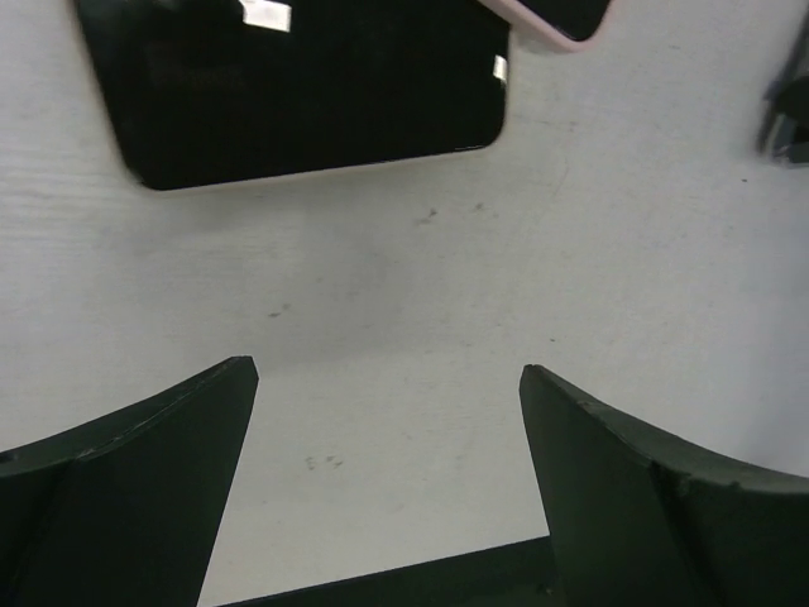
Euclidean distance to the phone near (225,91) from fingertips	106 mm
